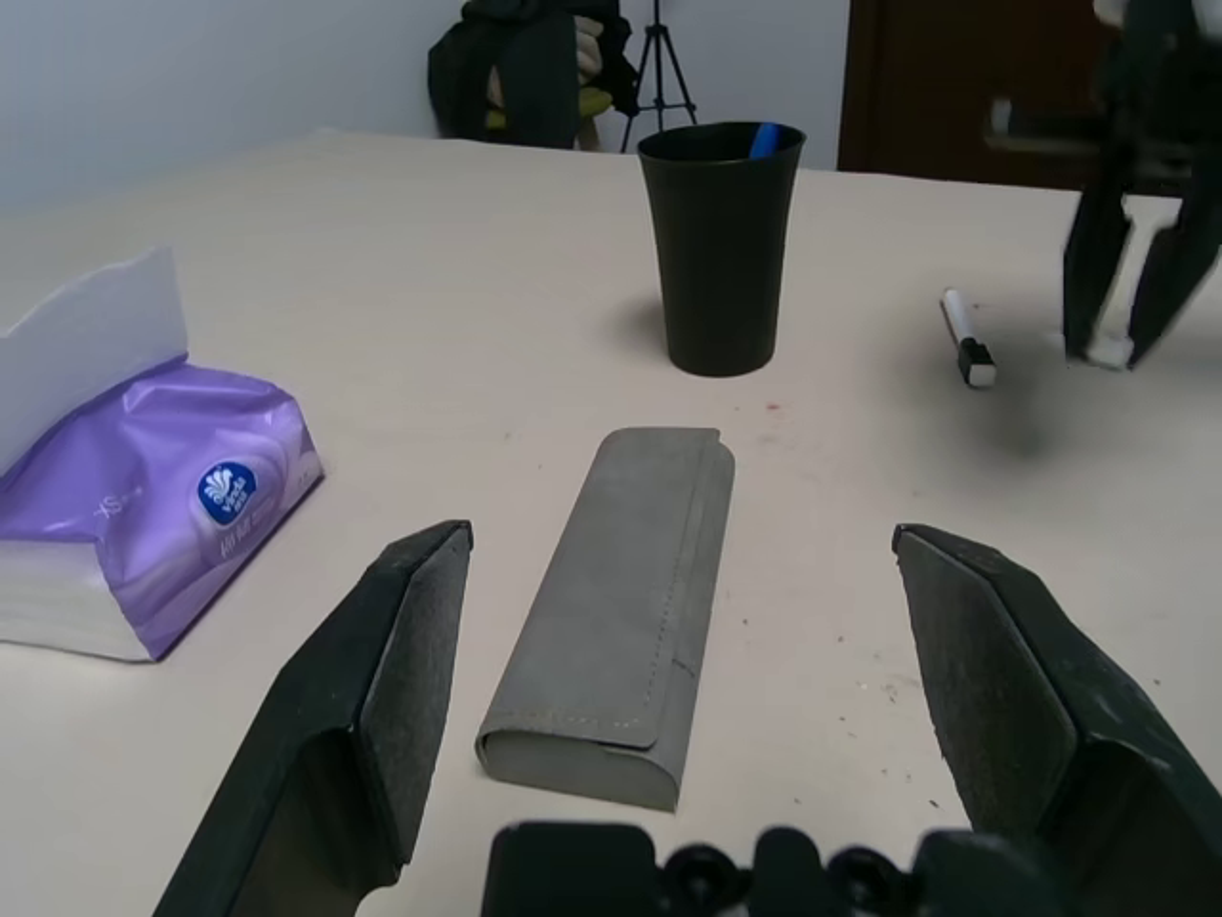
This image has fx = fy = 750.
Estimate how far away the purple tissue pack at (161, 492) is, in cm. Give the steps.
Actual size ≈ 15.2 cm
Edges: (161, 251), (161, 656)
Apparent size = 656 - 251 = 405 px
Distance = focal length × actual size / apparent size = 750 × 15.2 / 405 = 28.1 cm
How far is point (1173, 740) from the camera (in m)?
0.070
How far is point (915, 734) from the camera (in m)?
0.218
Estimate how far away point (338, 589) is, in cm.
29.3
